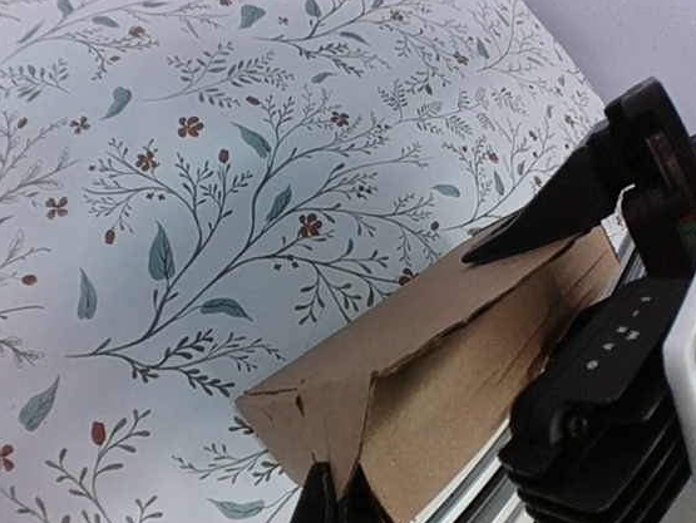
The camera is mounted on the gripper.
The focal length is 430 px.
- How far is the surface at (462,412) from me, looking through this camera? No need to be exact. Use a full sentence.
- The range from the camera to the surface at (462,412) is 12 centimeters.
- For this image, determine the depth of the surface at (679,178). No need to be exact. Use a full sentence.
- The z-distance from the camera to the surface at (679,178) is 9 centimeters.
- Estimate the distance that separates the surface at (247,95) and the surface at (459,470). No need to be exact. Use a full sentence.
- distance from the surface at (247,95) to the surface at (459,470) is roughly 25 centimeters
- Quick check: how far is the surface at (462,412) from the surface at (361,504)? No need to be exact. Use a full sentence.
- The distance from the surface at (462,412) to the surface at (361,504) is 6 centimeters.
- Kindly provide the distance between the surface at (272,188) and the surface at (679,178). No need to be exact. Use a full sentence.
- The real-world distance between the surface at (272,188) and the surface at (679,178) is approximately 21 centimeters.
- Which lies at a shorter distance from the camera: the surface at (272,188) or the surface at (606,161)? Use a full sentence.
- Of the two, the surface at (272,188) and the surface at (606,161), the one nearest the camera is the surface at (606,161).
